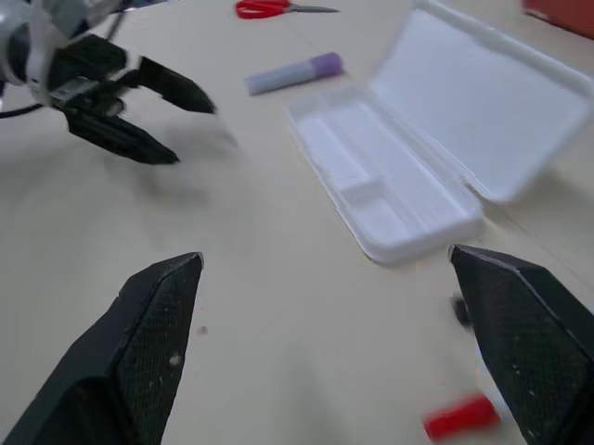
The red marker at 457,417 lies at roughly 0.179m from the camera.
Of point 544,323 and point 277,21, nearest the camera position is point 544,323.
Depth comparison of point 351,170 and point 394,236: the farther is point 351,170.
